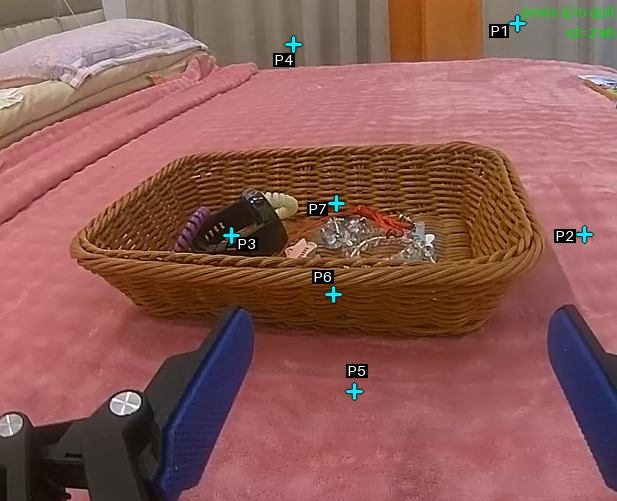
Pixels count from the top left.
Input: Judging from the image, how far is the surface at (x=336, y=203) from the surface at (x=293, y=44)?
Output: 1.837 metres or so.
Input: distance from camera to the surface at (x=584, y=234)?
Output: Roughly 0.309 metres from the viewpoint.
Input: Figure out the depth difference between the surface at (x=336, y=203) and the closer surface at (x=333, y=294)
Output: 0.147 metres.
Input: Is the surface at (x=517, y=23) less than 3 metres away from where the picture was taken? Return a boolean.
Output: True
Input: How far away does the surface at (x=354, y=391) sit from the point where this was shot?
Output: About 0.221 metres.
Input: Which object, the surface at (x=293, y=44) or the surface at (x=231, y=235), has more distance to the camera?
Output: The surface at (x=293, y=44) is farther.
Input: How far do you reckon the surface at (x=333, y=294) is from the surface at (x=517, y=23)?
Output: About 1.993 metres apart.
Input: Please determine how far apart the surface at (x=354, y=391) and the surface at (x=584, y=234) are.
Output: roughly 0.229 metres
